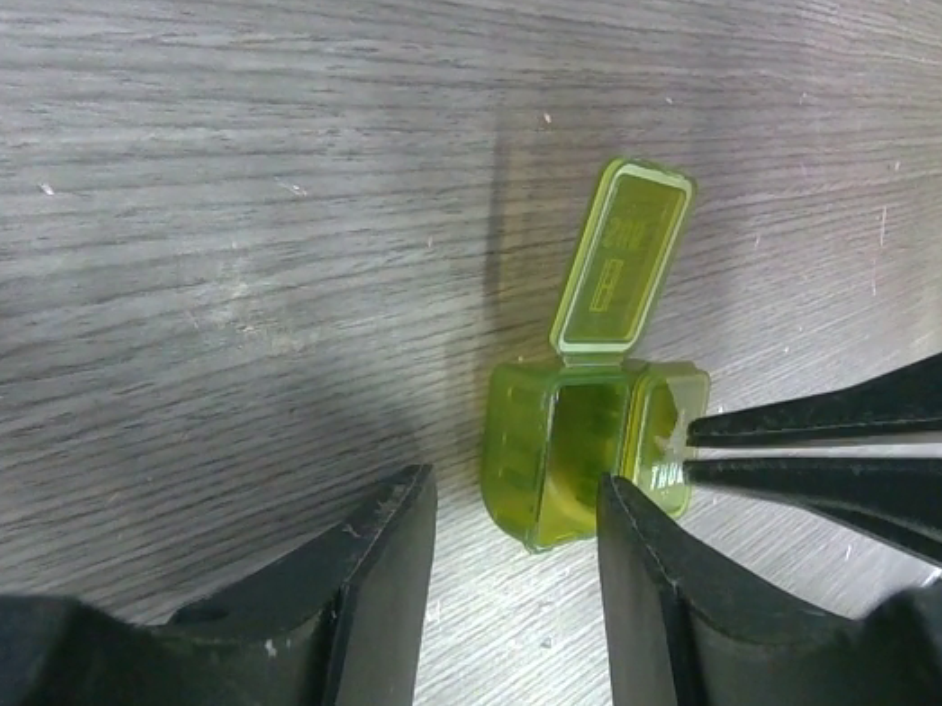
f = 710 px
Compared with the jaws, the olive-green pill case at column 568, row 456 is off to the right.
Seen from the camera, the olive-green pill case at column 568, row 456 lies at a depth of 16 centimeters.
